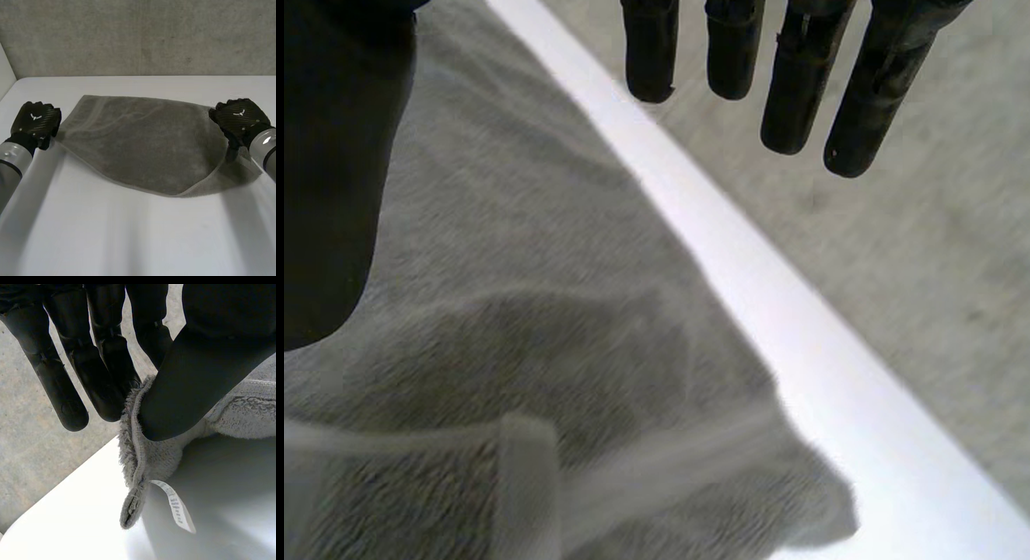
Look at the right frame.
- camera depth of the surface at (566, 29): 0.724 m
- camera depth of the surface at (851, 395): 0.534 m
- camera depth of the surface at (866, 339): 0.641 m
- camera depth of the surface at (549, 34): 0.679 m
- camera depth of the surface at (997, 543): 0.513 m
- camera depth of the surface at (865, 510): 0.407 m
